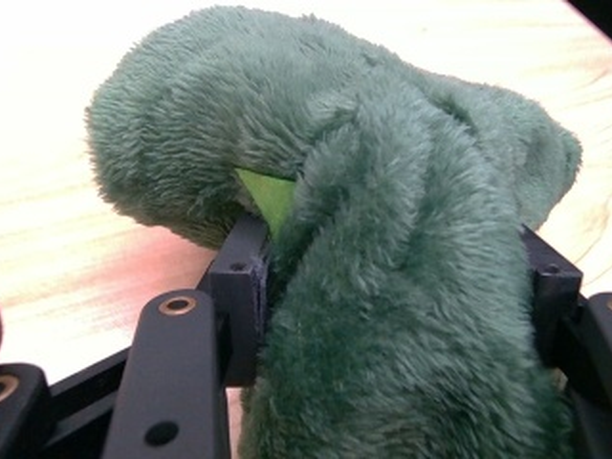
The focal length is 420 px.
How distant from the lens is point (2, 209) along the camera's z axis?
15.4cm

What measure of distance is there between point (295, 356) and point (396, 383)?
0.063 feet

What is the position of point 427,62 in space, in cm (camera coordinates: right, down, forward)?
(7.6, -10.4, 25.3)

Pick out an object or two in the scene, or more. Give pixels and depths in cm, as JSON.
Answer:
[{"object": "plush toy", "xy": [377, 192], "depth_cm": 7.5}]

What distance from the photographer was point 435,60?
25.5cm

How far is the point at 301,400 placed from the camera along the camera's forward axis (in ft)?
0.242

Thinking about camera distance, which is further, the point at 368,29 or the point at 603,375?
the point at 368,29

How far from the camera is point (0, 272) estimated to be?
0.142 metres

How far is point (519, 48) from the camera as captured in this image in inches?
11.25

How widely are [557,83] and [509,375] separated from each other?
10.95 inches

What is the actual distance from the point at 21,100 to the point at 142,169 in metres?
0.124

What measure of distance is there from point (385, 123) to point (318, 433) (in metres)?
0.058

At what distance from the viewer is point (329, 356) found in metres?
0.073

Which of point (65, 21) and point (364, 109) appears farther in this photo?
point (65, 21)

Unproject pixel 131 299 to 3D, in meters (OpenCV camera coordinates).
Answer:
(-0.059, 0.024, 0.144)

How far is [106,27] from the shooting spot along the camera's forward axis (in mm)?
216

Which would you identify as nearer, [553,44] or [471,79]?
[471,79]

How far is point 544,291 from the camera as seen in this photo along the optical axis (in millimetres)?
73
